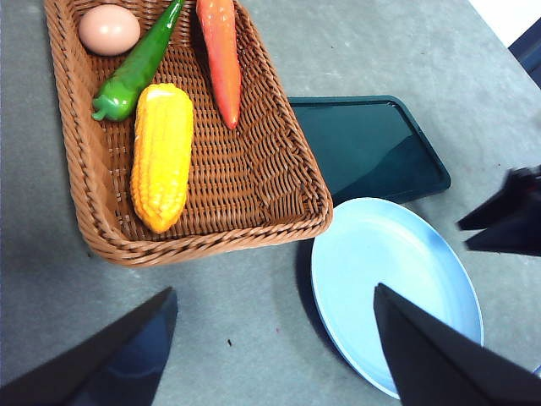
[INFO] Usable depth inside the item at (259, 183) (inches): 2
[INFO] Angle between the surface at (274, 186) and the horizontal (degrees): 63
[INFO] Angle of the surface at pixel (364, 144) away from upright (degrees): 90
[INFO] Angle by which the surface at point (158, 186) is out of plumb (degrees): 74
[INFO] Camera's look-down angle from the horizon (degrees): 50
